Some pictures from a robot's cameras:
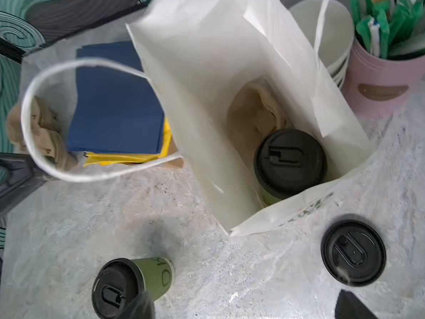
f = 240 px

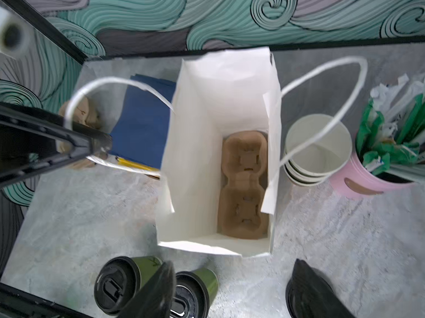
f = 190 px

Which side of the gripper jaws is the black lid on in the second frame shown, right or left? left
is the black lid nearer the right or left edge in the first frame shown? right
